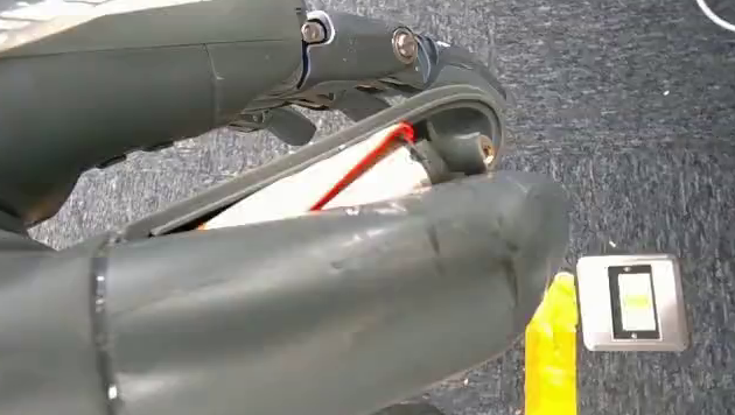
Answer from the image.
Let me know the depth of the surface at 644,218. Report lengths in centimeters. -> 61.8 cm
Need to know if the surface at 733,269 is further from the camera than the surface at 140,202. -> no
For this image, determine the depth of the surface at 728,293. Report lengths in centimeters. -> 57.1 cm
